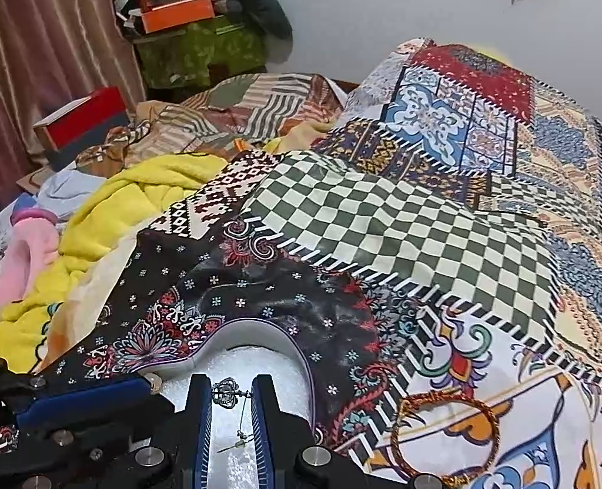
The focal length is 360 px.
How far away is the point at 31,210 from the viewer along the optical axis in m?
0.507

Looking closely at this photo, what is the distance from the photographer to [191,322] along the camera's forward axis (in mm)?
224

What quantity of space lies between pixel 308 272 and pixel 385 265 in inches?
2.15

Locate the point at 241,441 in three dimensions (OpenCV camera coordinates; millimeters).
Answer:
(-25, 91, 150)

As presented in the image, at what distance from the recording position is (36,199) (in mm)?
682

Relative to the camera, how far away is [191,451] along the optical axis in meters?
0.073

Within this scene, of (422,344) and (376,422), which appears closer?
(376,422)

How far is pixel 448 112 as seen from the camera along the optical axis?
52.4 cm

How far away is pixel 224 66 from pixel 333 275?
1153mm

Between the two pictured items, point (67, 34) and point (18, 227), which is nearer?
point (18, 227)

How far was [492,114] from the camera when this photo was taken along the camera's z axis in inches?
21.15

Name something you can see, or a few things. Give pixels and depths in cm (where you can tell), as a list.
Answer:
- gold bangle (445,438)
- heart-shaped jewelry box (266,335): 18.8 cm
- small silver crown earring (226,394): 17.0 cm

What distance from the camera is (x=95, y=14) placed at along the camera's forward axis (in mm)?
1257

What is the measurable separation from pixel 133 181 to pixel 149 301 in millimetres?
237

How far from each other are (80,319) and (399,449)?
0.913 ft

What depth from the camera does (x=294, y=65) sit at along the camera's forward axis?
164.3cm

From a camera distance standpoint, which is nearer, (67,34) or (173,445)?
(173,445)

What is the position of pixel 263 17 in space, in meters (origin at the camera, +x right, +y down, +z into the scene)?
(-0.107, -1.017, 1.394)
